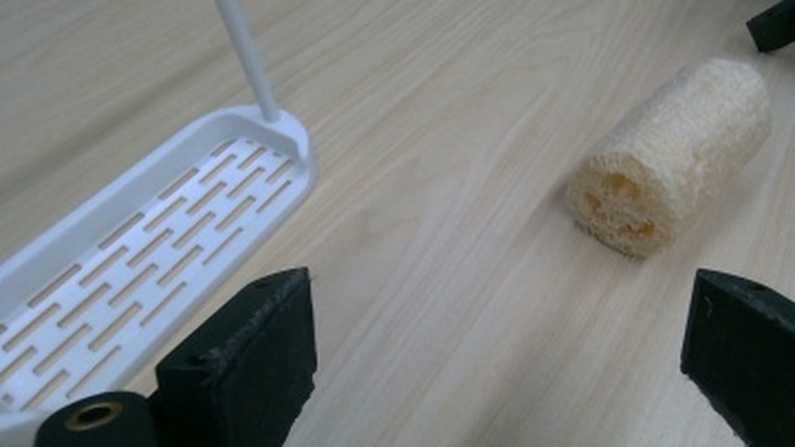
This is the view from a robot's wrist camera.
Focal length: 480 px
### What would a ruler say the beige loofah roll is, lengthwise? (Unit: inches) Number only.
3.7

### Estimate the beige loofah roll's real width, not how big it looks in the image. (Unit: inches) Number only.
1.7

